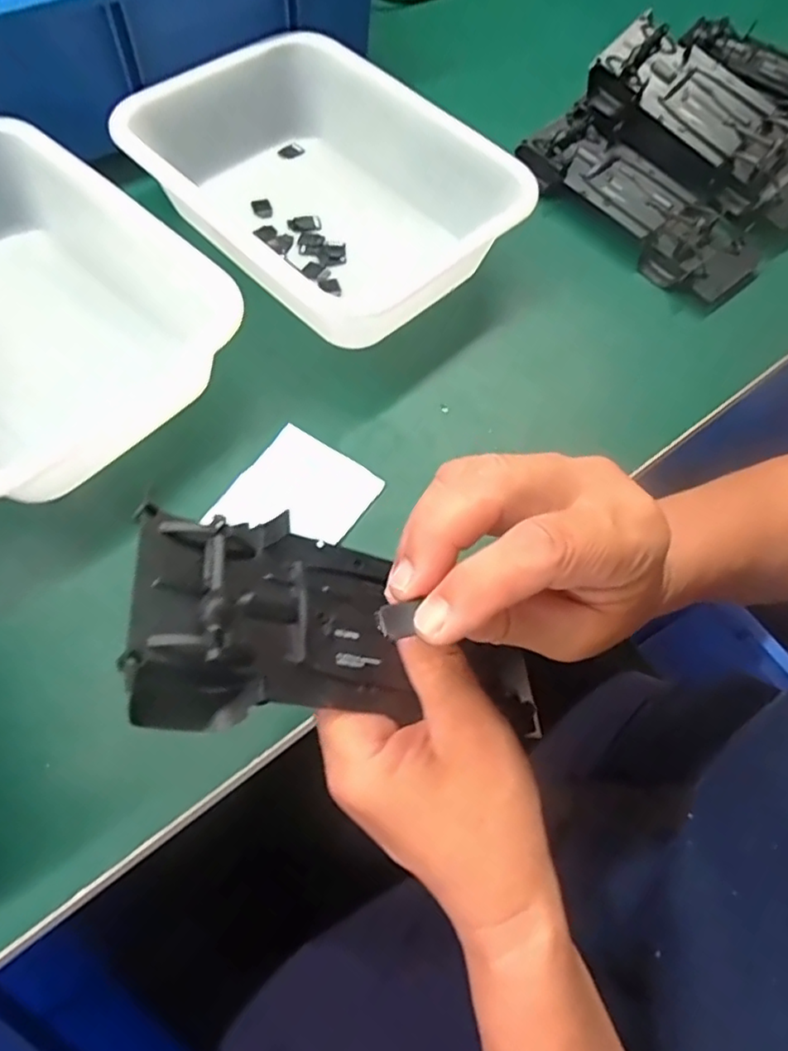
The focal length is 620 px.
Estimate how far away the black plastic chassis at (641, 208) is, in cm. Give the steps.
Endpoints: (543, 129), (739, 291)
True span ≈ 19.2 cm
Apparent span = √((739 - 543)² + (291 - 129)²) = 254 px
Depth = focal length × true span / apparent span = 620 × 19.2 / 254 = 46.9 cm
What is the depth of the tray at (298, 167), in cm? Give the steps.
Endpoints: (200, 64), (459, 286)
True span ≈ 23.5 cm
Apparent span = √((459 - 200)² + (286 - 64)²) = 341 px
Depth = focal length × true span / apparent span = 620 × 23.5 / 341 = 42.7 cm
